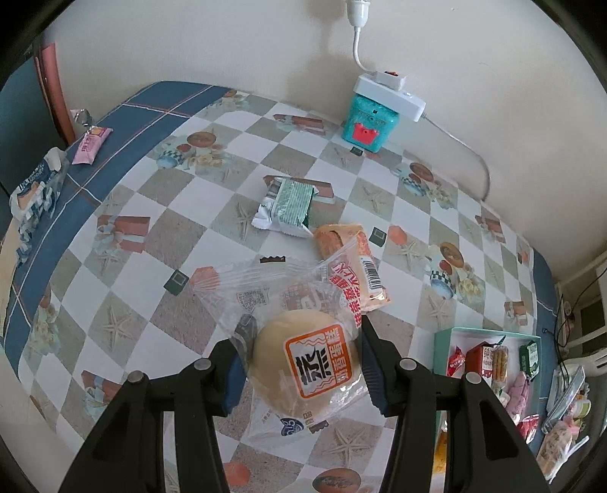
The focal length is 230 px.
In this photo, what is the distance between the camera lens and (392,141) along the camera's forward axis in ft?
1.299

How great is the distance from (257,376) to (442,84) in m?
0.460

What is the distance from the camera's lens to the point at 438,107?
0.293 m

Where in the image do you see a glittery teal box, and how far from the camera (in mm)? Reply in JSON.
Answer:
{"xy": [370, 123], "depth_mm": 317}

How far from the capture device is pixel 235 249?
0.802ft

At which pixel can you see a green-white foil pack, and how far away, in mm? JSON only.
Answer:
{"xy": [286, 205], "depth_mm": 248}

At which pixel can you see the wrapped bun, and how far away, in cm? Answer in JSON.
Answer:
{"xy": [304, 360], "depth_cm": 9.0}

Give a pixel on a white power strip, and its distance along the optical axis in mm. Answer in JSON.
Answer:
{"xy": [389, 95], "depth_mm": 273}

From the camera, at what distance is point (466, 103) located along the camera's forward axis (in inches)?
10.19

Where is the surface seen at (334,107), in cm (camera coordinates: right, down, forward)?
(6.2, -29.9, 38.0)

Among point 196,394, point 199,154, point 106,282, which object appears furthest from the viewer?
point 199,154

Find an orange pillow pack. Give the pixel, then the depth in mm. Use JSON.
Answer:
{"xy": [357, 262], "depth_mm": 231}

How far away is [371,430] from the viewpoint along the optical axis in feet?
0.609

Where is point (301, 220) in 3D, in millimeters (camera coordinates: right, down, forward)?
(-1, -42, 245)

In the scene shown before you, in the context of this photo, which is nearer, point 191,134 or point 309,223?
point 309,223

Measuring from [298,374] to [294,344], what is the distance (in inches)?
0.52

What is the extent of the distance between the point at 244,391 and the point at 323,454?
0.102 metres

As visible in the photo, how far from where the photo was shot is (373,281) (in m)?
0.225

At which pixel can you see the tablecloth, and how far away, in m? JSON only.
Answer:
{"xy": [171, 235], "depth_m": 0.236}

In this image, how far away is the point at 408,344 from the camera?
23.3 centimetres

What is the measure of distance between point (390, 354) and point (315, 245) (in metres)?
0.190

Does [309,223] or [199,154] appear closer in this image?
[309,223]

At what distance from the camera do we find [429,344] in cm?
23.7
